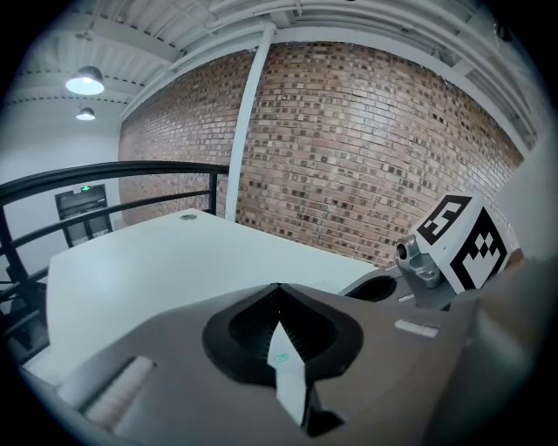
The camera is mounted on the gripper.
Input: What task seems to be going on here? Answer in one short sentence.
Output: No clear task can be made out, but a gripper is being held near a mostly empty white surface.
Input: Would you say the point at (168, 210) sits under 390 cm away from the camera? Reply YES or NO.
Output: YES
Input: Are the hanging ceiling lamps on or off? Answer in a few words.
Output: They are on.
Input: Work out how far the point at (316, 168) is from the camera's viewpoint. I need it in centimeters. No need to be exact.
Output: 95
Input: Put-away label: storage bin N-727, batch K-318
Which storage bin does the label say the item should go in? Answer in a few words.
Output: Bin N-727
Input: What's the z-distance of the brick wall @ (366, 148) from the camera? I need it in centimeters. No need to be exact.
Output: 79
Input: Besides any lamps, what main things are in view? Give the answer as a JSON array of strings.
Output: ["white tabletop", "brick wall", "black railing", "white vertical pole", "white block with black square markers", "grey and black gripper parts", "white ceiling with pipes"]
Input: Which is farther out, the point at (362, 143) or the point at (175, 245)?
Output: point at (362, 143)
